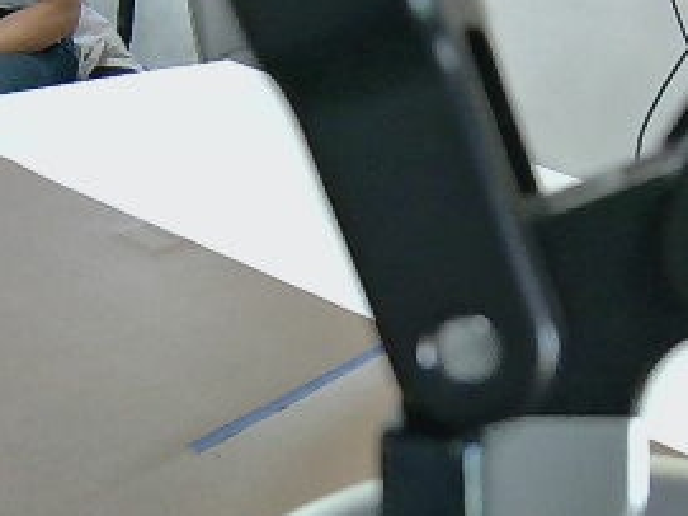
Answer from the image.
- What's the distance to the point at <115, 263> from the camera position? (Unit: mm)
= 820
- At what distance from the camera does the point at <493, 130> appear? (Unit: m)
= 0.087
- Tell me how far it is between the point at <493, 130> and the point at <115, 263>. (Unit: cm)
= 75.1
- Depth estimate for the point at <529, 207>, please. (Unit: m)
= 0.092
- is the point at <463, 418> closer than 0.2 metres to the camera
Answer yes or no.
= Yes
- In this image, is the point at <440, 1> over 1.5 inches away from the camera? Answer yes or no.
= Yes
